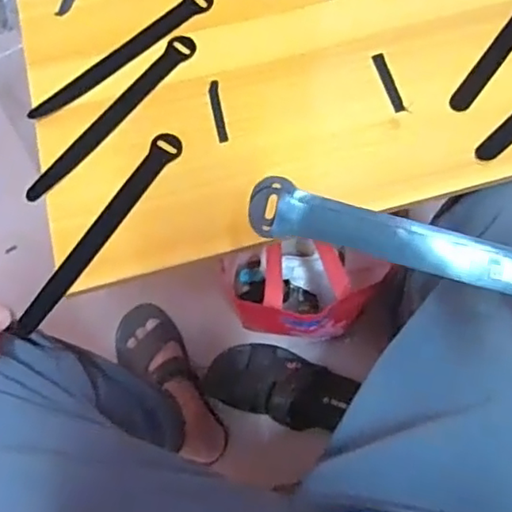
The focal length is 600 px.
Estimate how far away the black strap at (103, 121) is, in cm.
53.0
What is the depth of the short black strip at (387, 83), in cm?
53.6
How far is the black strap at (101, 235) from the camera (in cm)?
49.2
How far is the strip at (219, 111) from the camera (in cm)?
53.1
